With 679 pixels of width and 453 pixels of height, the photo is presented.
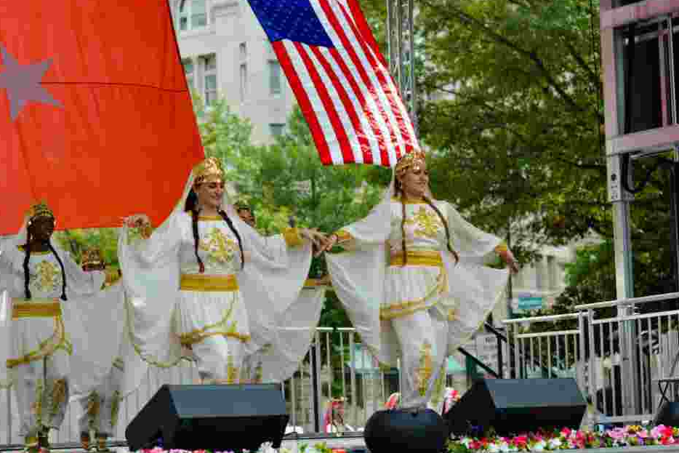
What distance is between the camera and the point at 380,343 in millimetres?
11913

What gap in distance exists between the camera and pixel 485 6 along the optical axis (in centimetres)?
2446

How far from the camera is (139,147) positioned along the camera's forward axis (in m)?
15.8

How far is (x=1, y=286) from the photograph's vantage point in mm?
12579

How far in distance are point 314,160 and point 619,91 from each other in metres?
17.4

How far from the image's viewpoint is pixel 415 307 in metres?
11.7

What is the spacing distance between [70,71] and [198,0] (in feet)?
108

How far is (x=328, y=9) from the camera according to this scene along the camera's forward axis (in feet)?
52.0

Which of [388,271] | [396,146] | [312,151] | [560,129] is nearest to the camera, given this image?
[388,271]

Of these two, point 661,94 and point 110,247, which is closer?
point 661,94

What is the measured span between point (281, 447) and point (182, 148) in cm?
701

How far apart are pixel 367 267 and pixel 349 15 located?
4775 mm

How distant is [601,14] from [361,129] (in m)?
3.13

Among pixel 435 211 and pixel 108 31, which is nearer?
pixel 435 211

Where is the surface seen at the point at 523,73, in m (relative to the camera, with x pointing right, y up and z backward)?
(2.87, 2.39, -23.74)

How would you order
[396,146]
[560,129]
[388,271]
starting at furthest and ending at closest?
1. [560,129]
2. [396,146]
3. [388,271]

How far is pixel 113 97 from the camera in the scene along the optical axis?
15783 millimetres

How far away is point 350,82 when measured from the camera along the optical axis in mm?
15295

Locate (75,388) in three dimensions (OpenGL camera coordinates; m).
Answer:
(-2.25, -1.38, -12.94)

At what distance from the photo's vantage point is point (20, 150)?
49.8 feet

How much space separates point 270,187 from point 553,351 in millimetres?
13425

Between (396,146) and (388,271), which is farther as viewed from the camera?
(396,146)

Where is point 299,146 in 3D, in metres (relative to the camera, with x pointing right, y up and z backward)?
(-0.89, 1.77, -33.69)
